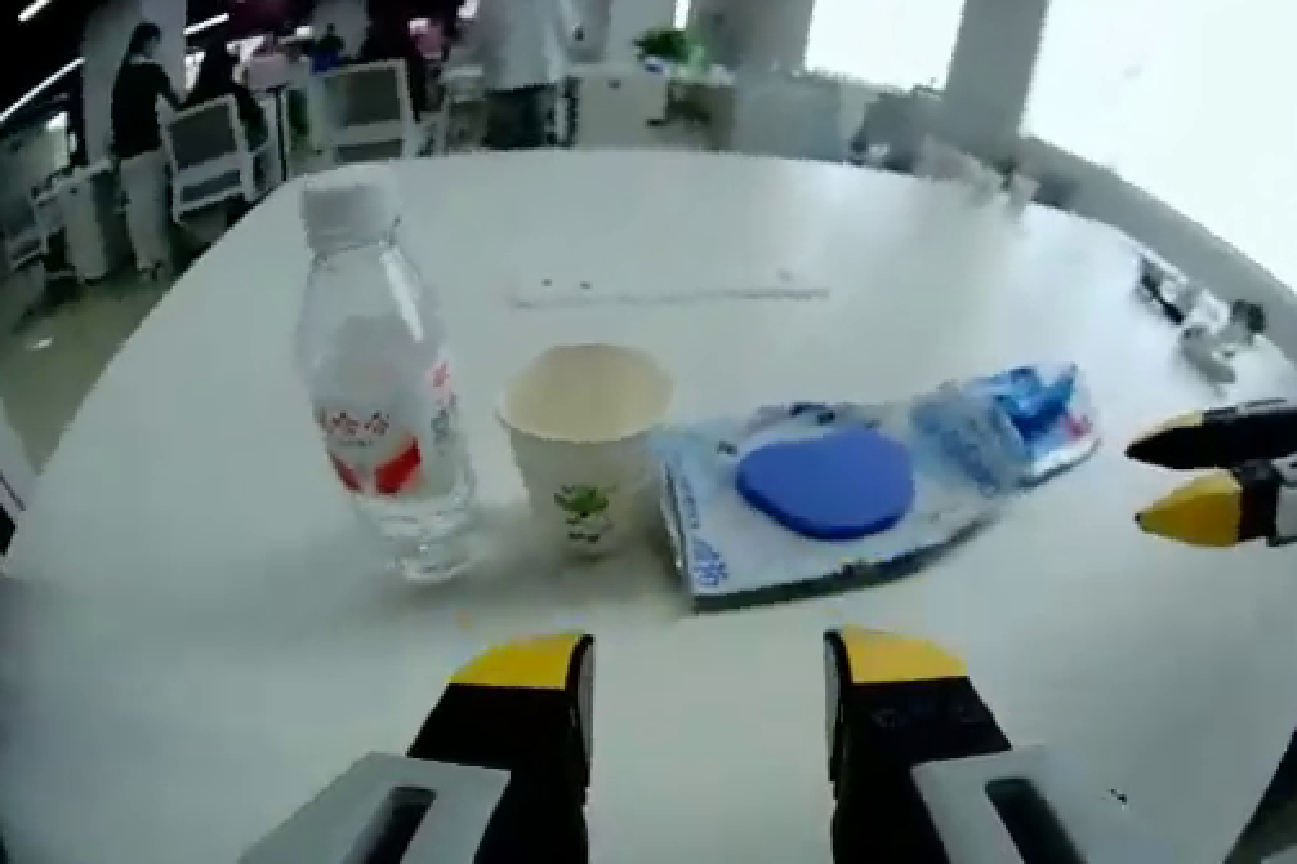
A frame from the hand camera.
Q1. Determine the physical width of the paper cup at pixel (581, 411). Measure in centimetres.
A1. 5.8 centimetres.

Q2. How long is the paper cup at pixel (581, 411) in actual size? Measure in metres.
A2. 0.095 metres.

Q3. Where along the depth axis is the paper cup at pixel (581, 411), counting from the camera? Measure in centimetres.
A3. 25.2 centimetres.

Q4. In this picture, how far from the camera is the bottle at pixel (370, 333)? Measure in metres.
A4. 0.156 metres.

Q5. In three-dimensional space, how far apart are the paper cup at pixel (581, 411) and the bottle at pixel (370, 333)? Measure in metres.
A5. 0.114 metres.

